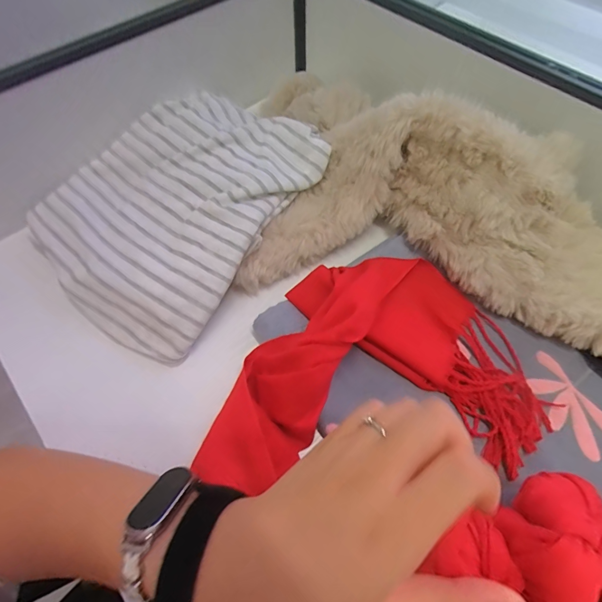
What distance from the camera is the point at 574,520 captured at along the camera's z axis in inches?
6.77

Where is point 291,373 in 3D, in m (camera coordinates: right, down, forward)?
(-0.007, 0.055, 0.283)

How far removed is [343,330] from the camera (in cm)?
28.2

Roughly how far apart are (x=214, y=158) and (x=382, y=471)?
13.54 inches

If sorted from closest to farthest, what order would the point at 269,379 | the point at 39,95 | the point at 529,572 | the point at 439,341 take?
1. the point at 529,572
2. the point at 269,379
3. the point at 439,341
4. the point at 39,95

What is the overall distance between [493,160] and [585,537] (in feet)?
0.904

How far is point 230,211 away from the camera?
0.354 metres

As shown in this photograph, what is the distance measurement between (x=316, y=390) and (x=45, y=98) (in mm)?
390

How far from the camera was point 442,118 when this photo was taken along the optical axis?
0.324 meters

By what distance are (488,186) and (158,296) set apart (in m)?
0.306

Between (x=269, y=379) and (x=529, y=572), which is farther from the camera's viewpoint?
(x=269, y=379)

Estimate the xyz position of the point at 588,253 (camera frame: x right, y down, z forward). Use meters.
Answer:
(0.250, -0.042, 0.324)

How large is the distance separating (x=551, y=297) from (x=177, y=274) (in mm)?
329

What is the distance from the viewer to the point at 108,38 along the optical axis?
0.349 m

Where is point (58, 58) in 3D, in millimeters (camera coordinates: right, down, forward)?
(-233, -233, 356)

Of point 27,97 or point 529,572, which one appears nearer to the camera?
point 529,572

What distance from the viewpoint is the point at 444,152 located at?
1.117ft

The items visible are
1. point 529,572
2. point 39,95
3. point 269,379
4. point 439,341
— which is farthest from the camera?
point 39,95

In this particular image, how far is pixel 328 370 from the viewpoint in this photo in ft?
0.923

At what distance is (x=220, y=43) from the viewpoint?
1.397ft

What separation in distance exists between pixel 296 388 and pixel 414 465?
0.426 ft

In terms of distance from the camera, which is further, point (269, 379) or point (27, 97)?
point (27, 97)

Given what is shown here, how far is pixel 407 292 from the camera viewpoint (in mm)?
344
